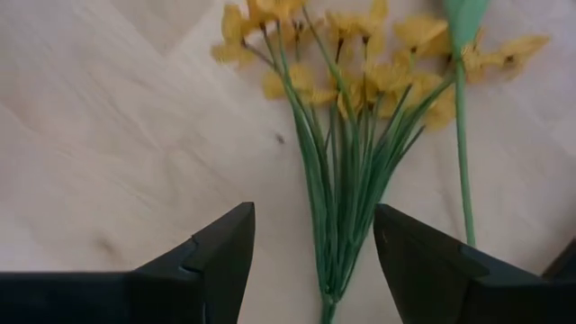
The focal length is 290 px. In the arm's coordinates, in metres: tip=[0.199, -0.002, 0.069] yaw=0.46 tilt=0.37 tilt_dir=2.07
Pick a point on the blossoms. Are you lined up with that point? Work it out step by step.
Blossoms: at (380, 77)
Where the gripper would land: (308, 194)
Gap right in the picture ≈ 0.040 m
Gap up in the picture ≈ 0.066 m
Picture right, in the arm's axes = (cos(yaw), sin(yaw)) = (cos(0.46), sin(0.46)) = (0.896, 0.444)
Picture up, in the arm's axes = (-sin(yaw), cos(yaw)) = (-0.444, 0.896)
Move = gap right × picture right + gap up × picture up = 0.040 × (0.896, 0.444) + 0.066 × (-0.444, 0.896) = (0.007, 0.077) m
New position = tip + move = (0.199, -0.002) + (0.007, 0.077) = (0.206, 0.075) m
Distance to move = √(0.007² + 0.077²) = 0.077 m
Lined up (within 0.02 m)? 0.077 ≥ 0.02, so no
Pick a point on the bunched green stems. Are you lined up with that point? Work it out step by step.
Bunched green stems: at (346, 216)
Where the gripper would land: (308, 194)
Gap right in the picture ≈ 0.022 m
Gap up in the picture ≈ -0.013 m
Picture right, in the arm's axes = (cos(yaw), sin(yaw)) = (cos(0.46), sin(0.46)) = (0.896, 0.444)
Picture up, in the arm's axes = (-sin(yaw), cos(yaw)) = (-0.444, 0.896)
Move = gap right × picture right + gap up × picture up = 0.022 × (0.896, 0.444) + (-0.013) × (-0.444, 0.896) = (0.025, -0.002) m
New position = tip + move = (0.199, -0.002) + (0.025, -0.002) = (0.224, -0.004) m
Distance to move = √(0.025² + (-0.002)²) = 0.025 m
Lined up (within 0.02 m)? 0.025 ≥ 0.02, so no
